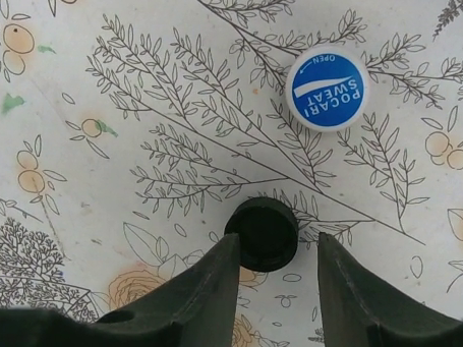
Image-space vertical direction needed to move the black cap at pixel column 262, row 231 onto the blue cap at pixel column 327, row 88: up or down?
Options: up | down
up
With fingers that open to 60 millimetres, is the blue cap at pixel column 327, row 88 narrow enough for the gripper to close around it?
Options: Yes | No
Yes
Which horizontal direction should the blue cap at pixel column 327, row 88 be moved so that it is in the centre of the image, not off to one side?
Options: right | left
left
